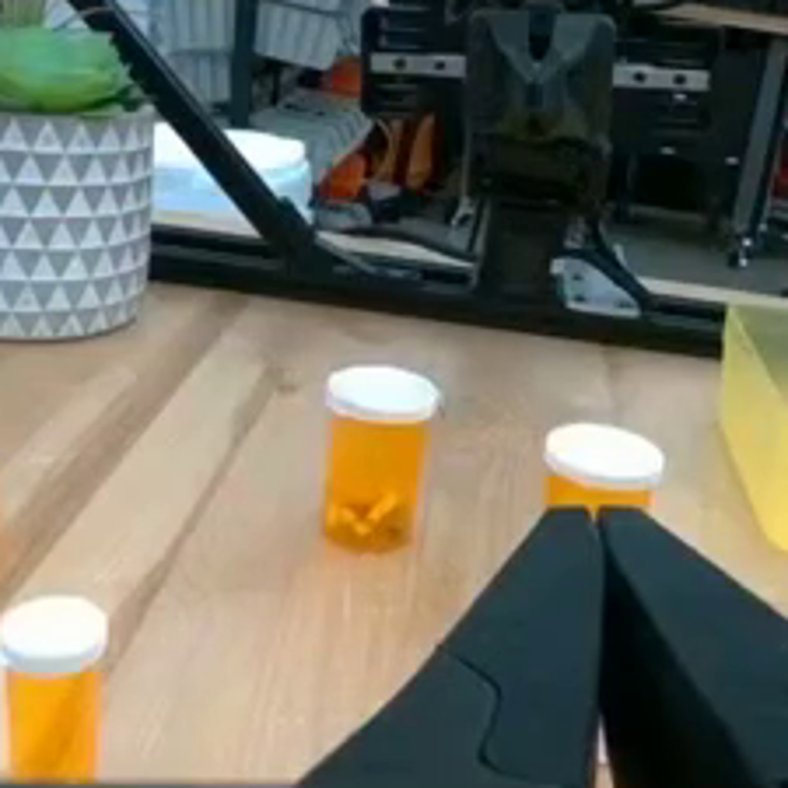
The overall length of the pill bottle at 383,401 works out to 7 cm.
A grasp on the pill bottle at 383,401 requires a jaw opening of about 4 cm.
In this image, the depth of the white cap at 600,457 is roughly 43 cm.
